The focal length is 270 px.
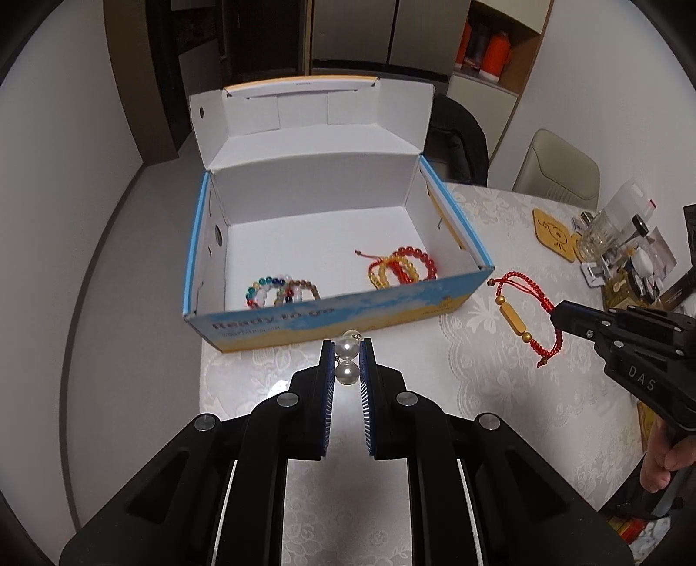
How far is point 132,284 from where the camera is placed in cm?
115.3

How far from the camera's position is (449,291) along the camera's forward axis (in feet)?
0.997

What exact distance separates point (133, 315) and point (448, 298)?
4.763ft

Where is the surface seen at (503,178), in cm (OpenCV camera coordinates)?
(100.6, -68.6, 139.2)

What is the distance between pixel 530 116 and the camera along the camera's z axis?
0.987 m

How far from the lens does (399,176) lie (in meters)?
0.416

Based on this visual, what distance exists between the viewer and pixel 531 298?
409 millimetres

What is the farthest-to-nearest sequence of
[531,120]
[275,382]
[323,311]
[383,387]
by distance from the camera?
[531,120] → [275,382] → [323,311] → [383,387]

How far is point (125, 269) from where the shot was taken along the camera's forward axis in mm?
1196

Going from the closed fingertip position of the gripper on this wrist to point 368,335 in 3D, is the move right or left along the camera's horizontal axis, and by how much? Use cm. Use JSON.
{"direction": "right", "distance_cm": 3.1}

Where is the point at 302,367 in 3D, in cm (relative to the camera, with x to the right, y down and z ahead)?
(-5.4, 10.2, 32.2)

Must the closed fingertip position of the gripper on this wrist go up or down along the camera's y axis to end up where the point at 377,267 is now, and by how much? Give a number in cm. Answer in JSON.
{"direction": "up", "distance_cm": 6.4}

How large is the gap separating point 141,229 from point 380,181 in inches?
66.52

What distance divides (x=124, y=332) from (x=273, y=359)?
4.146 ft

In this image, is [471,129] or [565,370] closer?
[565,370]

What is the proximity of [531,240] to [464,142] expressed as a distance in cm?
27.3

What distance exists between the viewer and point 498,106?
3.503 feet

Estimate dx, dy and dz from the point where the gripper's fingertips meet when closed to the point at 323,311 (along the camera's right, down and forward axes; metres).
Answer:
(-0.022, -0.009, 0.137)

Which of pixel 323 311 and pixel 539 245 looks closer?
pixel 323 311

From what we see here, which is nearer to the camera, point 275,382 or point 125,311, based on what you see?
point 275,382

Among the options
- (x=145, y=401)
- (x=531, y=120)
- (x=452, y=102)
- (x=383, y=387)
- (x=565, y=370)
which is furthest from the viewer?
(x=531, y=120)

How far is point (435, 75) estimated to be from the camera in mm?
909

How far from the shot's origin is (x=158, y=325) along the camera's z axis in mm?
1067

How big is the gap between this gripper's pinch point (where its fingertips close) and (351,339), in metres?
0.009

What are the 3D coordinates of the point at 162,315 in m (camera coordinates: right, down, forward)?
(-0.903, 0.146, 1.092)

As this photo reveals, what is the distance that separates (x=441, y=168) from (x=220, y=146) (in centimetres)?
53.7

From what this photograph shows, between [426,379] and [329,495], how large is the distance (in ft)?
0.636
